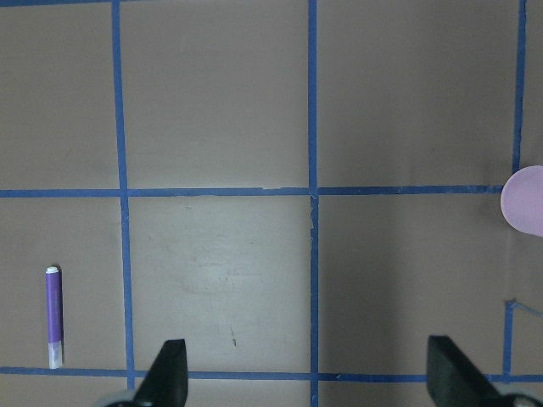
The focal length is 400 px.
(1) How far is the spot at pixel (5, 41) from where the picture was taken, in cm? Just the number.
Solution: 49
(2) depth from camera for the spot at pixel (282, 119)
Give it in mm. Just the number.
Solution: 486
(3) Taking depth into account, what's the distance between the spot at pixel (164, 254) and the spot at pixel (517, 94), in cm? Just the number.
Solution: 47
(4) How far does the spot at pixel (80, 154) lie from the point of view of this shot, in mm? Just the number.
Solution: 506
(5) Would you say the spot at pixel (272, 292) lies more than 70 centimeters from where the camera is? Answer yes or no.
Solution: no
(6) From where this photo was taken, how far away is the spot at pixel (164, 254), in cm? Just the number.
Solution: 52
